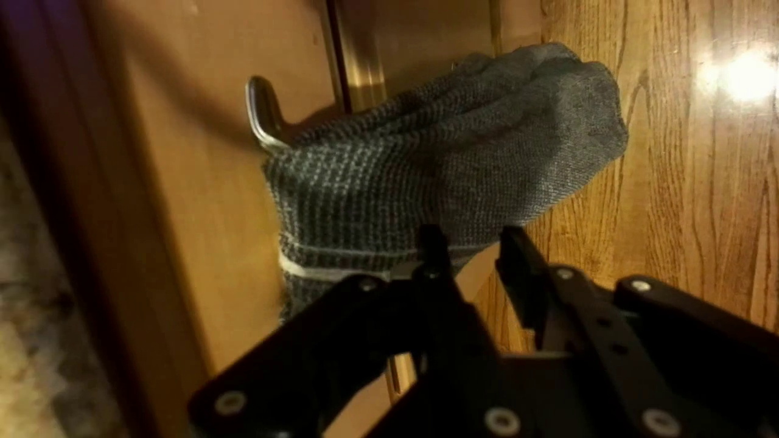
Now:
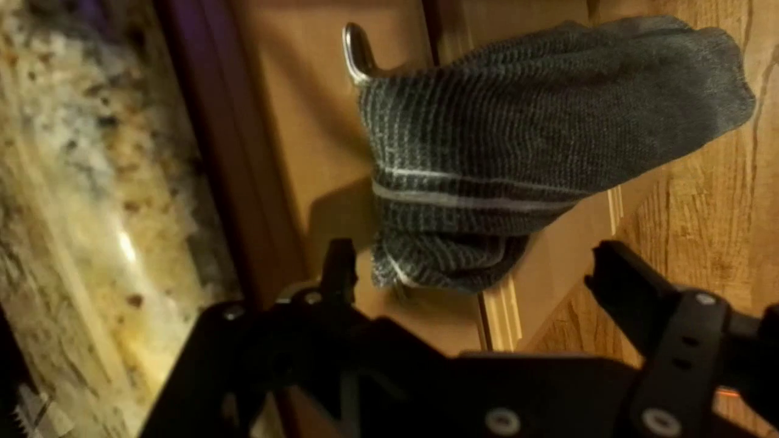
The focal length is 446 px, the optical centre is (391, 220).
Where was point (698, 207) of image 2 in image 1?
[576, 209]
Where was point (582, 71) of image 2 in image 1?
[490, 128]
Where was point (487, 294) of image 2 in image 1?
hidden
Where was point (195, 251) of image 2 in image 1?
[62, 414]
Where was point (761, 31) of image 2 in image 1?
[629, 55]
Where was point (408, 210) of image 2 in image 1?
[319, 288]
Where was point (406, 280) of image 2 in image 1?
hidden
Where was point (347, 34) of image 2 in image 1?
[250, 87]
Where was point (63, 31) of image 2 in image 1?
out of view
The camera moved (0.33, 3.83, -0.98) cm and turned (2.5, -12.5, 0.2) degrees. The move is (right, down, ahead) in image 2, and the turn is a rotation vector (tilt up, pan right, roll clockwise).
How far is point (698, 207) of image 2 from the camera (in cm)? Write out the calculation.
Same point in image 1: (576, 209)
Lens distortion: small
With the camera's turn undone = (576, 209) rotated by (-2.5, 12.5, -0.2) degrees = (704, 227)
Shift in y = 227 - 207 = 20 px
Pixels from centre = 227 - 220 = 7 px
Depth = (focal length · move down - pixels from centre · move ahead) / shift = (446 · 3.83 - 7 · (-0.98)) / 20 = (1708.18 - (-6.86)) / 20 = 1715.04 / 20 = 85.8 cm
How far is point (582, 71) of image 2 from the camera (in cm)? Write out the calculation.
Same point in image 1: (490, 128)
Lens distortion: small
With the camera's turn undone = (490, 128) rotated by (-2.5, 12.5, -0.2) degrees = (597, 141)
Shift in y = 141 - 71 = 70 px
Pixels from centre = 141 - 220 = -79 px
Depth = (focal length · move down - pixels from centre · move ahead) / shift = (446 · 3.83 - (-79) · (-0.98)) / 70 = (1708.18 - 77.42) / 70 = 1630.76 / 70 = 23.3 cm
